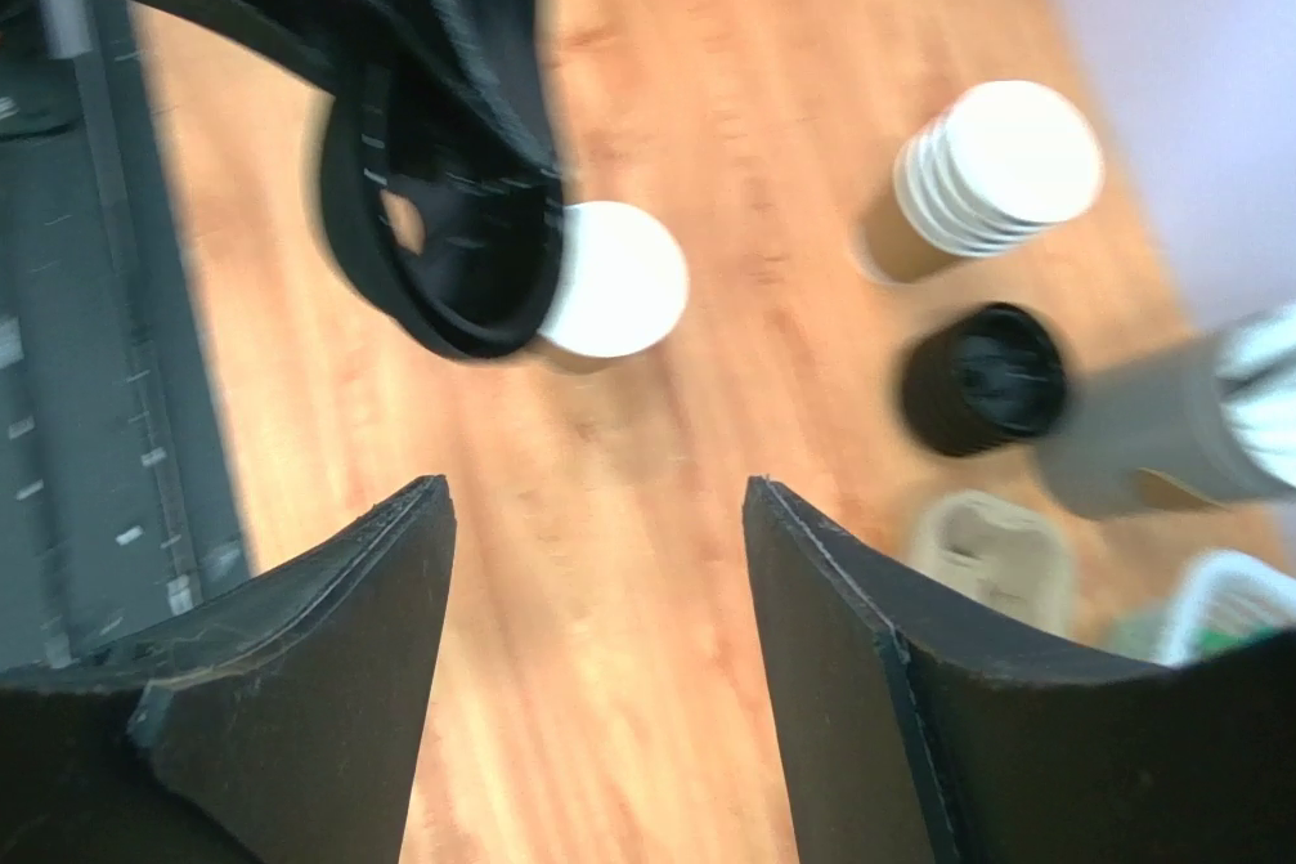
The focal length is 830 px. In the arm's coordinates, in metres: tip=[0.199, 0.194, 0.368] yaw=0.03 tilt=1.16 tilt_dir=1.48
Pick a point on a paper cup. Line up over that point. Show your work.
Paper cup: at (622, 292)
Spot straight below the gripper: (446, 580)
Gap right in the picture ≈ 0.080 m
Gap up in the picture ≈ 0.148 m
Picture right, in the arm's axes = (cos(yaw), sin(yaw)) = (cos(0.03), sin(0.03)) = (1.000, 0.030)
Picture up, in the arm's axes = (-sin(yaw), cos(yaw)) = (-0.030, 1.000)
Move = gap right × picture right + gap up × picture up = 0.080 × (1.000, 0.030) + 0.148 × (-0.030, 1.000) = (0.076, 0.150) m
Goal = tip + move = (0.199, 0.194) + (0.076, 0.150) = (0.275, 0.344) m
Length of the move = √(0.076² + 0.150²) = 0.168 m
Already lined up (within 0.02 m)? 0.168 ≥ 0.02, so no
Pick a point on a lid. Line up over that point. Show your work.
Lid: at (1028, 164)
Spot straight below the gripper: (446, 580)
Gap right in the picture ≈ 0.302 m
Gap up in the picture ≈ 0.222 m
Picture right, in the arm's axes = (cos(yaw), sin(yaw)) = (cos(0.03), sin(0.03)) = (1.000, 0.030)
Picture up, in the arm's axes = (-sin(yaw), cos(yaw)) = (-0.030, 1.000)
Move = gap right × picture right + gap up × picture up = 0.302 × (1.000, 0.030) + 0.222 × (-0.030, 1.000) = (0.295, 0.231) m
Goal = tip + move = (0.199, 0.194) + (0.295, 0.231) = (0.494, 0.425) m
Length of the move = √(0.295² + 0.231²) = 0.375 m
Already lined up (within 0.02 m)? 0.375 ≥ 0.02, so no
